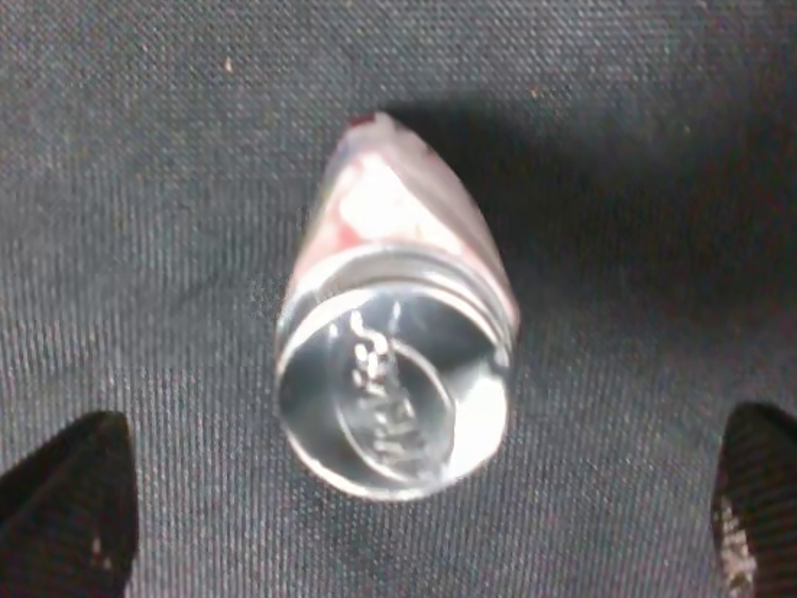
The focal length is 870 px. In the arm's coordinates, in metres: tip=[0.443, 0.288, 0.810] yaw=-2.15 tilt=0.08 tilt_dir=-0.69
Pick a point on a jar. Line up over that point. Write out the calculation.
Jar: at (395, 339)
Where the gripper would land: (418, 470)
Gap right in the picture: about -0.003 m
Gap up in the picture: about 0.022 m
Picture right, in the arm's axes = (cos(yaw), sin(yaw)) = (cos(-2.15), sin(-2.15)) = (-0.547, -0.837)
Picture up, in the arm's axes = (-sin(yaw), cos(yaw)) = (0.837, -0.547)
Move = gap right * picture right + gap up * picture up = -0.003 * (-0.547, -0.837) + 0.022 * (0.837, -0.547) = (0.020, -0.010) m
Goal = tip + move = (0.443, 0.288) + (0.020, -0.010) = (0.463, 0.278) m
Distance to move = sqrt(0.020^2 + (-0.010)^2) = 0.022 m
Already lined up (within 0.02 m)? 0.022 >= 0.02, so no
